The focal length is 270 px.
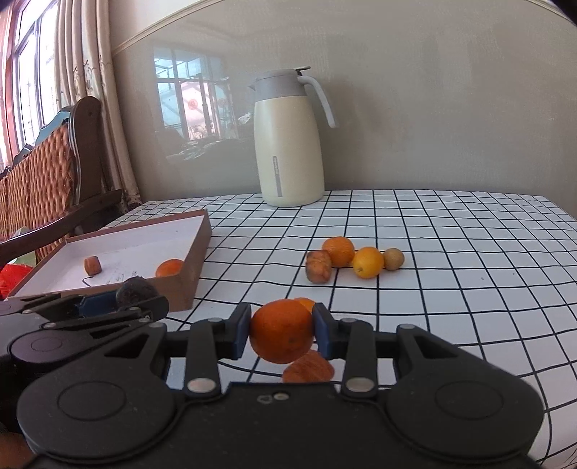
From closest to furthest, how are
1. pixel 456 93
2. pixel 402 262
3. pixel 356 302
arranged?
pixel 356 302 < pixel 402 262 < pixel 456 93

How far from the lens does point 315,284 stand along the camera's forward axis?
294 millimetres

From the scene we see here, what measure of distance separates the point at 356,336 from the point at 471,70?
651 mm

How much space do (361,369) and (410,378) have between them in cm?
1.3

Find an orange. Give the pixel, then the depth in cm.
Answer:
[282,330], 11.6 cm

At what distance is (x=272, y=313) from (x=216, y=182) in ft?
2.12

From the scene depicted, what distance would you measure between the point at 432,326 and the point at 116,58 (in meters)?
1.06

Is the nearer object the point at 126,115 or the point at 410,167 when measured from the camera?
the point at 410,167

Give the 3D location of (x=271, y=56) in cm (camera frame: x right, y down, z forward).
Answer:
(-2.8, -44.2, 51.8)

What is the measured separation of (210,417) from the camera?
0.05 meters

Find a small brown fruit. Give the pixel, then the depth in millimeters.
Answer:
(393,259), 283 millimeters

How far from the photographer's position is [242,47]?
0.52 meters

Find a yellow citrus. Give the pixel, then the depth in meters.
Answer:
(368, 262), 0.275 meters

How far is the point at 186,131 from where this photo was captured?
0.67 metres

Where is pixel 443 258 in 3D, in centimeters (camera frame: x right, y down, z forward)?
(20.1, 1.6, 29.6)

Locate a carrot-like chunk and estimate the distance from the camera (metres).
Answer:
(318,266), 0.279 metres

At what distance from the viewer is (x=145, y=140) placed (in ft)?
2.35

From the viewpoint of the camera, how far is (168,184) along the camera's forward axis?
76.1cm

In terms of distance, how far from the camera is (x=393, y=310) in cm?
23.7

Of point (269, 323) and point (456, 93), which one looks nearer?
point (269, 323)

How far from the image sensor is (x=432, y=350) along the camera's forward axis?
0.07 metres
